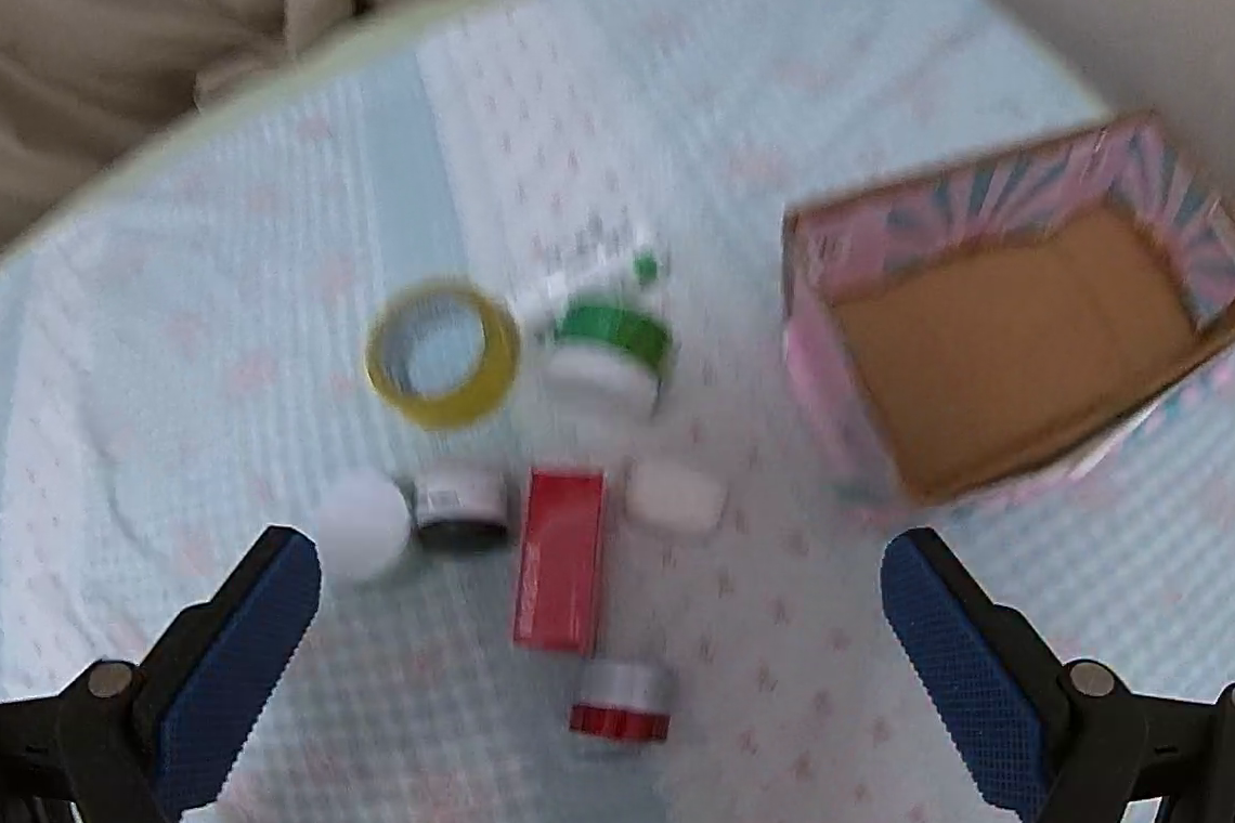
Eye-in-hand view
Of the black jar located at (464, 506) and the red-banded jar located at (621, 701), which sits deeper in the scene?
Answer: black jar
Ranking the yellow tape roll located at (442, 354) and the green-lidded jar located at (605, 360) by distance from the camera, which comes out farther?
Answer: yellow tape roll
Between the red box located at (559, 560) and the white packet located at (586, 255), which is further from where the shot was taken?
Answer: white packet
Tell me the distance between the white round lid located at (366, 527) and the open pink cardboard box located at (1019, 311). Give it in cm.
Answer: 44.7
